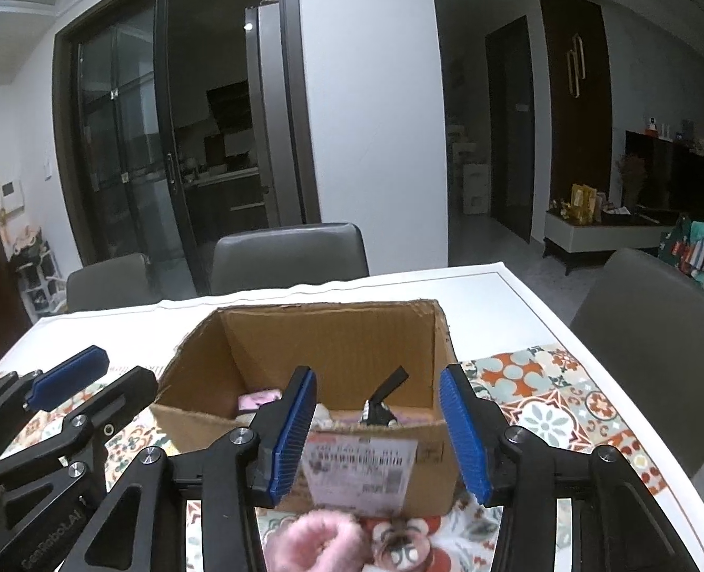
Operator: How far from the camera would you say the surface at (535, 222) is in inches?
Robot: 95.1 in
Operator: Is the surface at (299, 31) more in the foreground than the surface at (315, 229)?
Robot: nope
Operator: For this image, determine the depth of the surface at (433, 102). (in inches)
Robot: 47.5 in
